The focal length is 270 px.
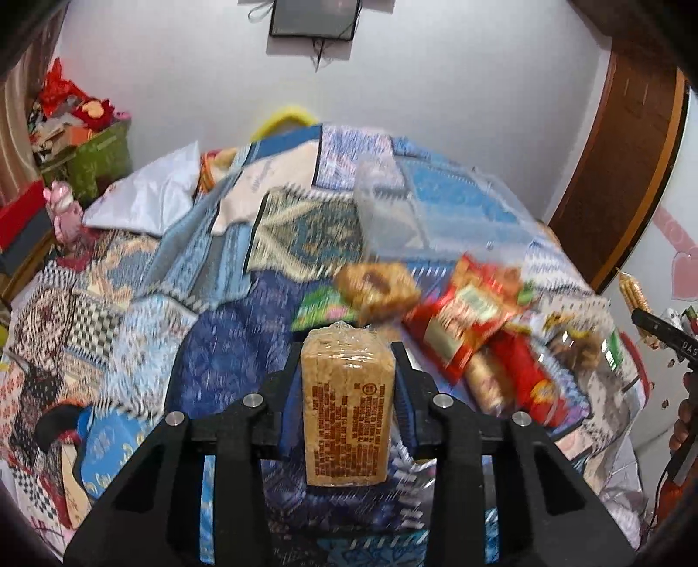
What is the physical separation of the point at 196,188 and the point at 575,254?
2414mm

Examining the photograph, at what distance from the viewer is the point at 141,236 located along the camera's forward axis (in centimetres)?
54.1

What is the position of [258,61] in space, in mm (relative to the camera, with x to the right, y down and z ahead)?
(-443, -1077, 926)

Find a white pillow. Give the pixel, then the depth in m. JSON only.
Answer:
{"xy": [148, 196], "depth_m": 0.593}

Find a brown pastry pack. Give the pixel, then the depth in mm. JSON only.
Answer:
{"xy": [374, 288], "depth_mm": 228}

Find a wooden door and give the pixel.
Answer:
(619, 174)

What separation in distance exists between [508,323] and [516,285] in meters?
0.095

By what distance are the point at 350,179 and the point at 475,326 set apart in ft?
1.246

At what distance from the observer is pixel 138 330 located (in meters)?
0.204

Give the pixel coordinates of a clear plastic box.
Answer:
(427, 213)

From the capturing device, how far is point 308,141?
56.0cm

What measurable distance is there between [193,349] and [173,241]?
20.2 cm

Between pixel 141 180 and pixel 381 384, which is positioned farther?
pixel 141 180

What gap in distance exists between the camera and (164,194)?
24.07 inches

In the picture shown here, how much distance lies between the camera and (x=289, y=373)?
93 mm

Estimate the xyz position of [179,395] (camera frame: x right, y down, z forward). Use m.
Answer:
(-0.143, 0.096, 0.177)

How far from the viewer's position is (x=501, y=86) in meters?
1.099

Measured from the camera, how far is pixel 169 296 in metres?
0.253

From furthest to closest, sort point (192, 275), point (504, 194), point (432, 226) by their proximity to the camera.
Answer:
1. point (504, 194)
2. point (432, 226)
3. point (192, 275)

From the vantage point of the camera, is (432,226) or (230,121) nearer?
(432,226)

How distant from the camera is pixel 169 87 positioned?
2.893ft

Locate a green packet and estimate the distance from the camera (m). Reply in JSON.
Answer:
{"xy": [323, 308], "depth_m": 0.221}

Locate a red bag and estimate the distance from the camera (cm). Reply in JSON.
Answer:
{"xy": [467, 309], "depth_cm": 19.8}
